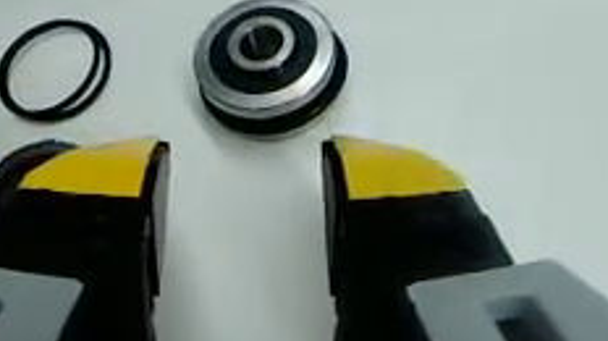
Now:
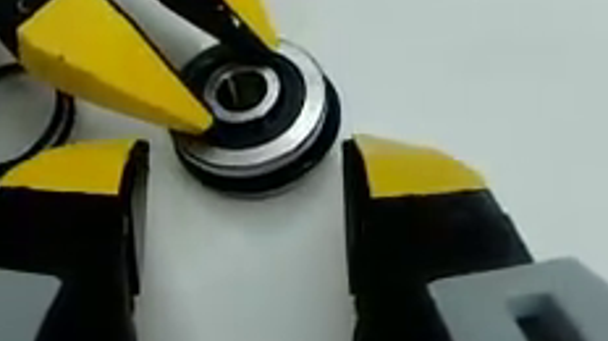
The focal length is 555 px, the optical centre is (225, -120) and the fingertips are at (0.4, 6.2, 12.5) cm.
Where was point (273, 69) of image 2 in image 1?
[289, 25]
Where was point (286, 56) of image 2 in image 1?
[301, 14]
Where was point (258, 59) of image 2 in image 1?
[276, 14]
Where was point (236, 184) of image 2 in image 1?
[251, 125]
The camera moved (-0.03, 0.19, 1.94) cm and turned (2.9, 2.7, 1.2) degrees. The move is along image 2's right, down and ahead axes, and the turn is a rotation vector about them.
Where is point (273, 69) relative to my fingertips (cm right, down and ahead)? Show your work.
Same point in image 1: (289, 25)
Lens distortion: too large to triangulate
Depth ≈ 13.5 cm
Right of the camera ≈ 1.2 cm
Down from the camera ≈ 4.8 cm
From the fingertips = (right, down, depth) - fingertips = (1.2, 4.8, 13.5) - (0.4, 6.2, 12.5) = (0.8, -1.4, 1.0) cm
If I closed now, would that point be between the fingertips? maybe
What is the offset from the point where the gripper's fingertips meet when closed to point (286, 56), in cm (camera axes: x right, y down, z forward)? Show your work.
Same point in image 1: (301, 14)
Lens distortion: too large to triangulate
Depth ≈ 13.8 cm
Right of the camera ≈ 1.6 cm
Down from the camera ≈ 4.6 cm
From the fingertips = (right, down, depth) - fingertips = (1.6, 4.6, 13.8) - (0.4, 6.2, 12.5) = (1.2, -1.6, 1.3) cm
If I closed now, would that point be between the fingertips? maybe
